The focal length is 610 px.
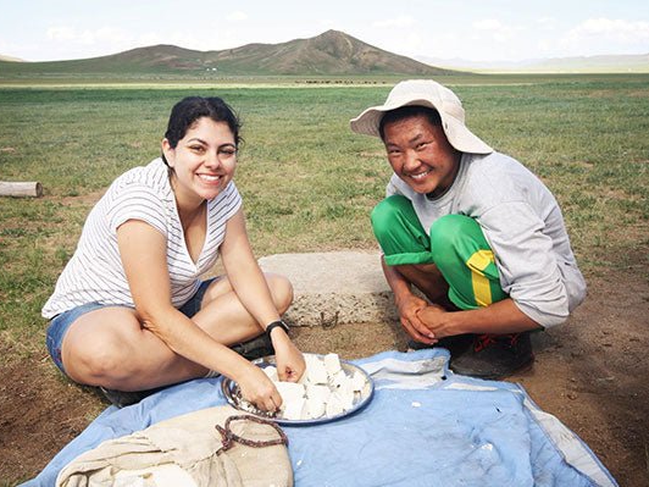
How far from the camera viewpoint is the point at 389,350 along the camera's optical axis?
11.0 feet

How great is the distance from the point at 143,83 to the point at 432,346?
68279 millimetres

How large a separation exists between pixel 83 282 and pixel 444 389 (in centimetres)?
175

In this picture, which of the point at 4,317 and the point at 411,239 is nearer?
the point at 411,239

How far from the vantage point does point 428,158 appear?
277cm

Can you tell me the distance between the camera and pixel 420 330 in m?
3.08

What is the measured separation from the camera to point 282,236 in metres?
5.96

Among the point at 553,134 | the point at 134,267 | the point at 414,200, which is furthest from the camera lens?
the point at 553,134

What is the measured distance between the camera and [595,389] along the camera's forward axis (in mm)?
3071

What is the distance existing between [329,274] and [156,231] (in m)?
1.84

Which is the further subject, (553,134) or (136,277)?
(553,134)

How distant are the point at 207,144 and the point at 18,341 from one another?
2.07m

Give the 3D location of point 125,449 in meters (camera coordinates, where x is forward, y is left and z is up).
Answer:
(2.11, 0.69, -0.71)

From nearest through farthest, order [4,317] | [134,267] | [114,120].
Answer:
[134,267] < [4,317] < [114,120]

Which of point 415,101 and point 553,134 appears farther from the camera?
point 553,134

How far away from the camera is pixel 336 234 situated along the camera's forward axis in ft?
19.5

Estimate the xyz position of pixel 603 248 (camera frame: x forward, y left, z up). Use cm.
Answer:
(532, -238, -4)

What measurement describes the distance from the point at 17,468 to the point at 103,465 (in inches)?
31.2

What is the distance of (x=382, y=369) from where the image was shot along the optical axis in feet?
9.98

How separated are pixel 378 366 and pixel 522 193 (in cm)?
108

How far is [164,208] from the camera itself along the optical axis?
8.60 ft

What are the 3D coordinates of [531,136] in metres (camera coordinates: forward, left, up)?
(13.45, -4.49, 2.33)

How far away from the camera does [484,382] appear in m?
2.87
